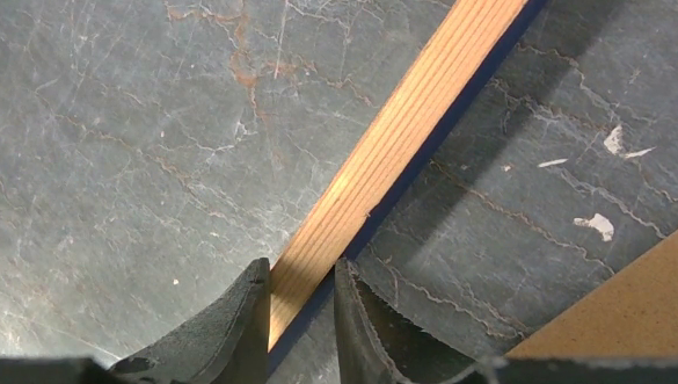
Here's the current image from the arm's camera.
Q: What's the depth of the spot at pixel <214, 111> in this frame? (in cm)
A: Around 20.3 cm.
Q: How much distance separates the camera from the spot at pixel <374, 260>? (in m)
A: Around 0.174 m.
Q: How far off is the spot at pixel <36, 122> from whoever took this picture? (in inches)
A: Around 9.5 in.
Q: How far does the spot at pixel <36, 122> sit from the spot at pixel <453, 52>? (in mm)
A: Around 209 mm.
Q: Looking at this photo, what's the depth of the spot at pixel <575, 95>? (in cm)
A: Around 15.6 cm.
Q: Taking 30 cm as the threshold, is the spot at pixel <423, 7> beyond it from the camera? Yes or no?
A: No.
